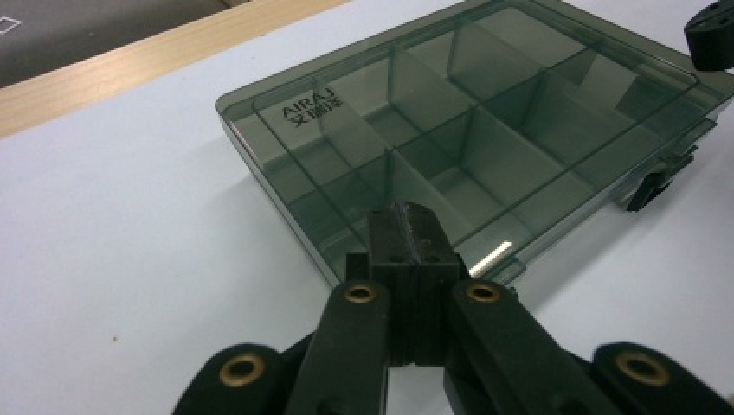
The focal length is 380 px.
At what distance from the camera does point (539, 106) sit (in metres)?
0.20

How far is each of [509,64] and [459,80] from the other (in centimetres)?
3.8

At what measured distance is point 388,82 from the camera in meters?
0.22

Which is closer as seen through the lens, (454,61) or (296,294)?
(296,294)

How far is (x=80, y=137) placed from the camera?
22.3 centimetres

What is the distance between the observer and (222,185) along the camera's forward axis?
20.0 cm

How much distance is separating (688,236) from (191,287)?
23.6 cm

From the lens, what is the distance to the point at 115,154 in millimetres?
214

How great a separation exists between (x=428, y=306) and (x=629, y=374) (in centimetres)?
3.3

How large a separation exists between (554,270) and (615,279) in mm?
27

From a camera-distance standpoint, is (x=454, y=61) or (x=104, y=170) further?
(x=454, y=61)

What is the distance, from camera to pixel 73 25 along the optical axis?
1.59m

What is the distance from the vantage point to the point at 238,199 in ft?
0.64

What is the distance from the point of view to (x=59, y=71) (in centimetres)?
29.6

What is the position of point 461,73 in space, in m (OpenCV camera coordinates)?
(0.058, -0.083, 0.231)

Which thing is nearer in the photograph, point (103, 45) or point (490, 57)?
point (490, 57)

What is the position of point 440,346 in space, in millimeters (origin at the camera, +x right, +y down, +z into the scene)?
(15, 28, 75)

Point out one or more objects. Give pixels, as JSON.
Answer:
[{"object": "box", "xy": [483, 130]}]
